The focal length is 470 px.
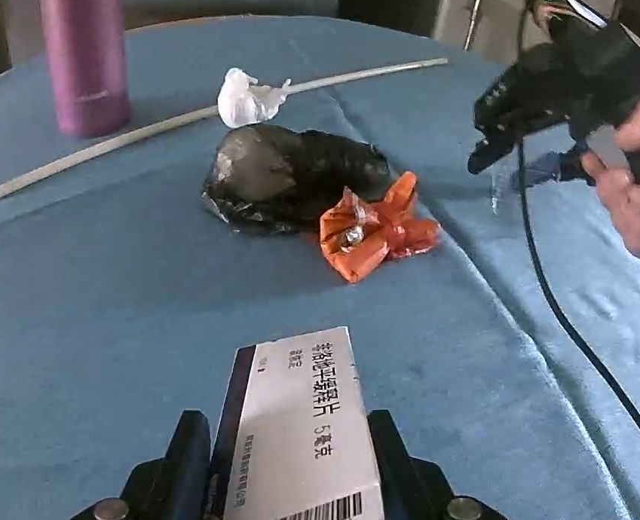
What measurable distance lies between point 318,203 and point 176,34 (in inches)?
16.87

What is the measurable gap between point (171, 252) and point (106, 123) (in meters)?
0.16

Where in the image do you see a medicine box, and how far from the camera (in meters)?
(298, 465), 0.100 meters

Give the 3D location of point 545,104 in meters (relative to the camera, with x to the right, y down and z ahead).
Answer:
(0.133, -0.093, 0.239)

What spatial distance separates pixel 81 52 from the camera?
0.29 meters

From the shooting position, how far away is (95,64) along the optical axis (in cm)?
30.3

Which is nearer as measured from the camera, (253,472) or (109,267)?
(253,472)

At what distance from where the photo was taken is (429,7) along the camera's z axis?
35.25 inches

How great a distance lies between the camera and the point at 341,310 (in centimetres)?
23.8

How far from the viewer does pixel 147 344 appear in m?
0.20

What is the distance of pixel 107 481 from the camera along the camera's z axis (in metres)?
0.15

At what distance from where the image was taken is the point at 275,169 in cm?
25.6

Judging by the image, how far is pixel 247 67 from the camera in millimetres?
472

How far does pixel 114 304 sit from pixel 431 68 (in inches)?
20.45

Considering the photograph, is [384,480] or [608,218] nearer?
[384,480]

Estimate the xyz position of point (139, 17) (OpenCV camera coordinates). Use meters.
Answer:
(-0.292, -0.416, 0.662)

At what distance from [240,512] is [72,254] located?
204mm

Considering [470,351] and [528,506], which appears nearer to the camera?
[528,506]
